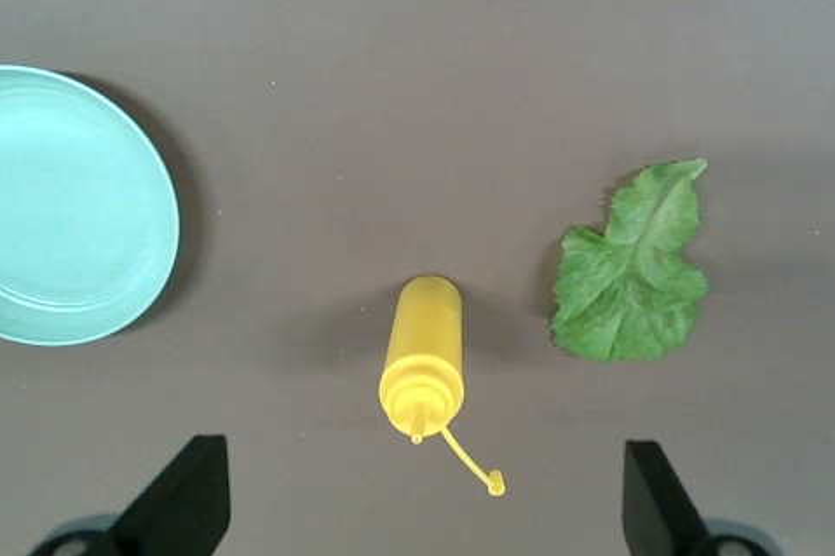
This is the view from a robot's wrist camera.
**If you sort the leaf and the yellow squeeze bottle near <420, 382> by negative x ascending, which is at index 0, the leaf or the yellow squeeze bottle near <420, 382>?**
the leaf

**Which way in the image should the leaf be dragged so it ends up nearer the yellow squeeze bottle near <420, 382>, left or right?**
left

